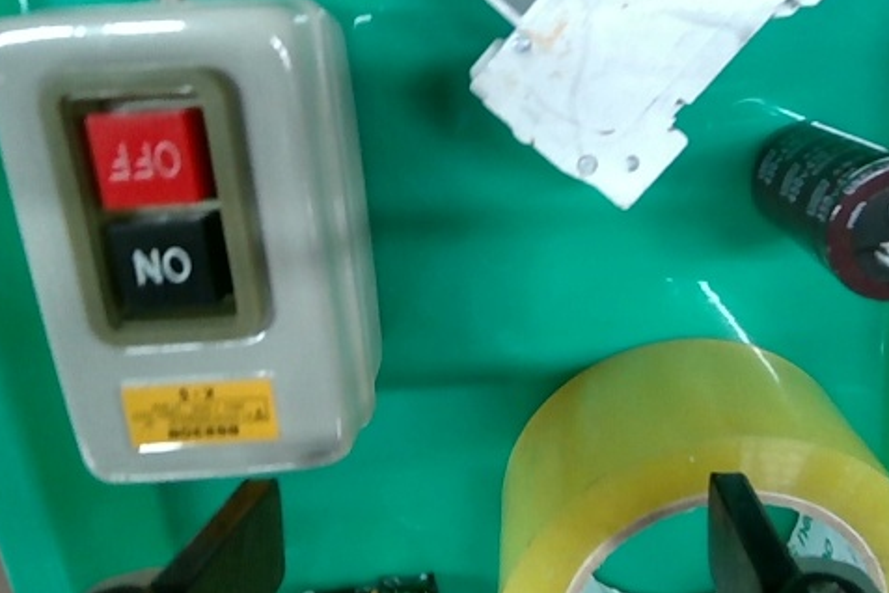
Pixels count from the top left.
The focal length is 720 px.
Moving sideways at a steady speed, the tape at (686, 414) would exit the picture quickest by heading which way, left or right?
right
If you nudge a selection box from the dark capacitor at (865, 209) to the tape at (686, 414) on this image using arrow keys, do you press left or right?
left
